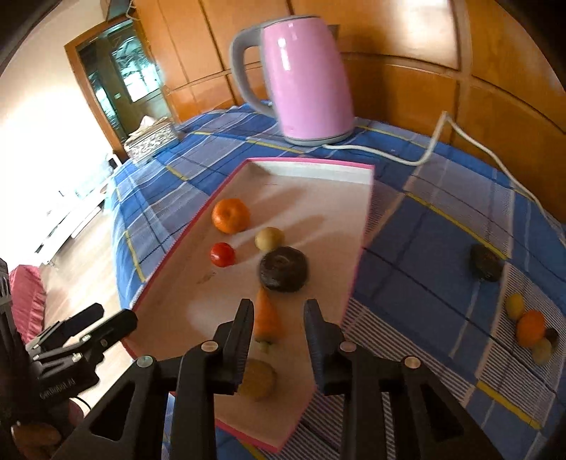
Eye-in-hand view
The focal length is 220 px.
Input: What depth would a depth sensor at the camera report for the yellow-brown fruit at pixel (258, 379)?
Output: 12.6 centimeters
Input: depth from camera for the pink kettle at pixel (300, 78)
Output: 26.2 centimeters
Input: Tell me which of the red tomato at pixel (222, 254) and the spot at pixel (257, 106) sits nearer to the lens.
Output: The red tomato at pixel (222, 254)
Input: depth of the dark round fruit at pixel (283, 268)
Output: 18.0 centimeters
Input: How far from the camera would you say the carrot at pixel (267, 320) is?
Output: 16.4 centimeters
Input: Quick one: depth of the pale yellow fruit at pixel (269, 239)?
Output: 20.8 centimeters
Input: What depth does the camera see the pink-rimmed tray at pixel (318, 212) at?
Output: 24.3 centimeters
